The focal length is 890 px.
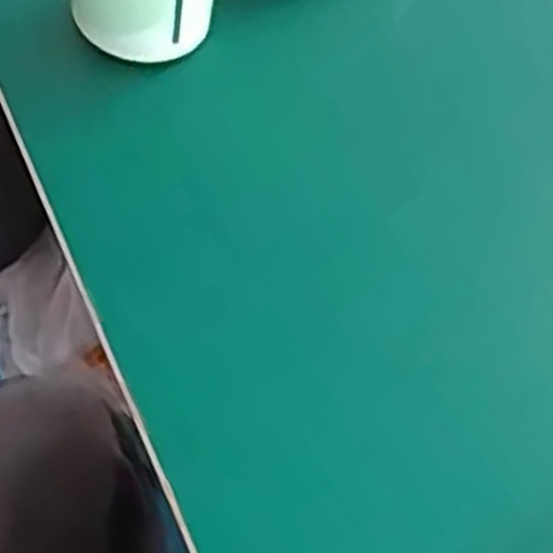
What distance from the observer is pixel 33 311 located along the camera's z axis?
1017 mm

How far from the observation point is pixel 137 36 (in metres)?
0.40

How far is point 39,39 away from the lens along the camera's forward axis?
0.44m

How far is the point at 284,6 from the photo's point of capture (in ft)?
1.41

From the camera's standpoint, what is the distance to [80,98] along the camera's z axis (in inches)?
16.92

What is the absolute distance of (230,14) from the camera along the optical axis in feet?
1.39

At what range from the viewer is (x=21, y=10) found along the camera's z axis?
446 millimetres

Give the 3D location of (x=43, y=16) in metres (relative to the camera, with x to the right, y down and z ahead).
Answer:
(-0.111, -0.123, 0.444)

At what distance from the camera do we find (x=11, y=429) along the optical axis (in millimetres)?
541

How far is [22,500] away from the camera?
1.676 feet
